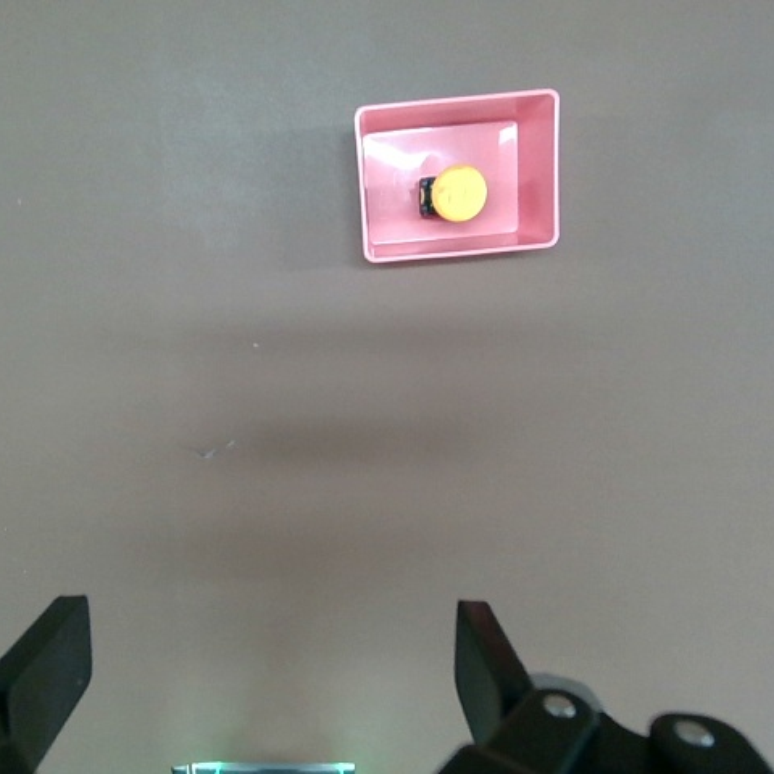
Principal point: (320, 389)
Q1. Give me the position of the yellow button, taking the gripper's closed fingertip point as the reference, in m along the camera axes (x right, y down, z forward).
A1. (0.107, -0.198, 0.274)

